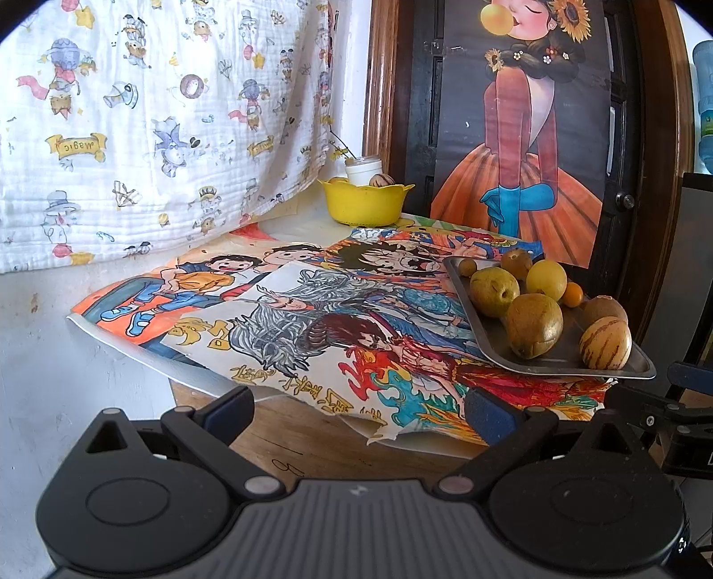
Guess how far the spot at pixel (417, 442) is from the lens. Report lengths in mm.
173 mm
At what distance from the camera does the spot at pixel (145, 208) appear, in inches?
11.8 in
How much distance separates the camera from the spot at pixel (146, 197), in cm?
29.8 cm
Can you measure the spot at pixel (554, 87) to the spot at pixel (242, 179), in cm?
100.5 cm
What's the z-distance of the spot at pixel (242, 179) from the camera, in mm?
448 mm
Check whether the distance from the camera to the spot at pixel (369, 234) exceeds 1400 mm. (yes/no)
No
